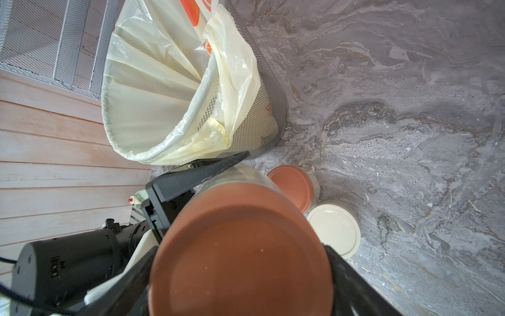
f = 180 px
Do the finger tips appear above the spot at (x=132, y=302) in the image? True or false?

true

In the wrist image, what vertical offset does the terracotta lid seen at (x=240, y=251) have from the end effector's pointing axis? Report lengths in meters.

up 0.024 m

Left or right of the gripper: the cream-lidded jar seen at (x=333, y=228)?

right

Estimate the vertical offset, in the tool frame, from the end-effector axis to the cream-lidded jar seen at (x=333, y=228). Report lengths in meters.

down 0.135 m

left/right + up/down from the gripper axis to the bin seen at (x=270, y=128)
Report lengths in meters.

right 0.057 m, then down 0.032 m

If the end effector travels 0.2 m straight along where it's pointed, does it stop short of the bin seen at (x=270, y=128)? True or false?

true

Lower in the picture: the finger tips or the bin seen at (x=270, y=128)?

the finger tips

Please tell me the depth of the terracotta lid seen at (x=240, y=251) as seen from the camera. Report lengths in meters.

0.071 m

